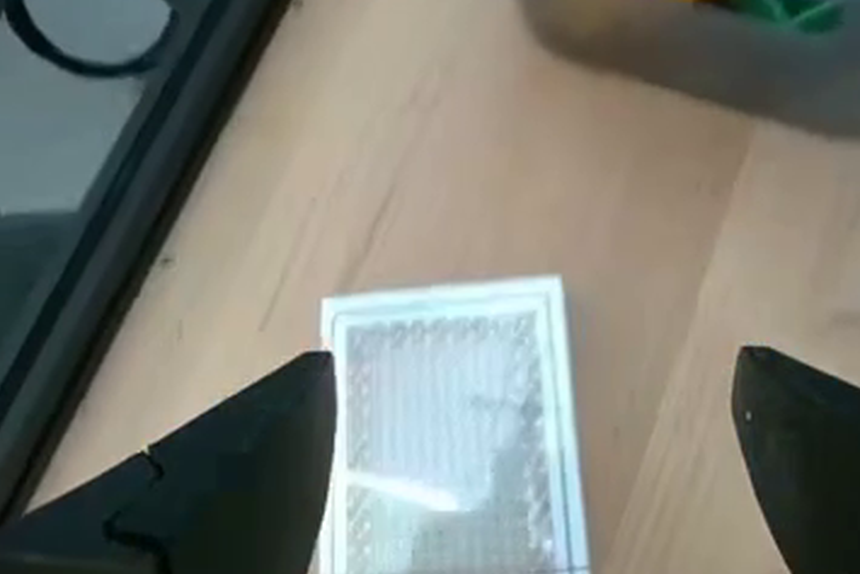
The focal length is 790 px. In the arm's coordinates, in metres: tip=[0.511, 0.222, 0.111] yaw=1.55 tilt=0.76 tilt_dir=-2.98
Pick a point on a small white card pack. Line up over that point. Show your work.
Small white card pack: pixel (456, 461)
Where the gripper would land: (561, 453)
Error right in the image ≈ -0.026 m
Error up in the image ≈ -0.002 m
Image right, in the arm's axes = (cos(yaw), sin(yaw)) = (cos(1.55), sin(1.55)) = (0.021, 1.000)
Image up, in the arm's axes = (-sin(yaw), cos(yaw)) = (-1.000, 0.021)
Move = error right · image right + error up · image up = -0.026 · (0.021, 1.000) + (-0.002) · (-1.000, 0.021) = (0.001, -0.026) m
New position = tip + move = (0.511, 0.222) + (0.001, -0.026) = (0.512, 0.196) m
Length of the move = √(0.001² + (-0.026)²) = 0.026 m
Lined up already (within 0.02 m)? 0.026 ≥ 0.02, so no
